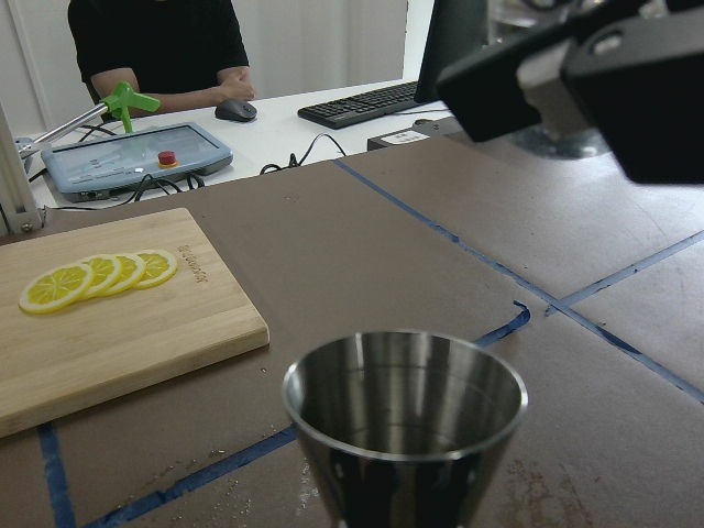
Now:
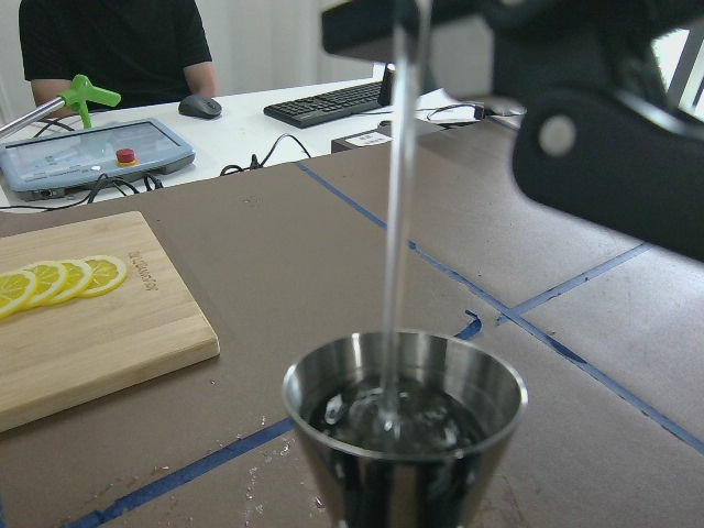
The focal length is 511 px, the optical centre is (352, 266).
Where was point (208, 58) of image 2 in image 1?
[244, 62]
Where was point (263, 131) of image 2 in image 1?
[298, 133]
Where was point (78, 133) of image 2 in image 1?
[120, 138]
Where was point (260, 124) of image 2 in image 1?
[294, 126]
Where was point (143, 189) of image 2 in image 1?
[186, 188]
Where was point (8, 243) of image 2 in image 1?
[63, 239]
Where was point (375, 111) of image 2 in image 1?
[409, 111]
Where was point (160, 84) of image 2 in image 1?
[196, 89]
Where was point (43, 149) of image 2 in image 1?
[88, 153]
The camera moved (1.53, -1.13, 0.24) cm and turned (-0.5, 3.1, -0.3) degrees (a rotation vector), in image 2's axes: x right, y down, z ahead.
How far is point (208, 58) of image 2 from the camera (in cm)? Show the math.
In image 1: (244, 62)
Lens distortion: small
Without the rotation = (244, 62) rotated by (0.5, -3.1, 0.3) degrees = (215, 53)
Disparity in x = 215 - 208 = 7 px, too small to triangulate
Depth by eye ≈ 147.6 cm
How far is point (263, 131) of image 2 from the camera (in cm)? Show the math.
In image 1: (298, 133)
Lens distortion: small
Without the rotation = (298, 133) rotated by (0.5, -3.1, 0.3) degrees = (270, 127)
Disparity in x = 270 - 263 = 7 px, too small to triangulate
Depth by eye ≈ 112.1 cm
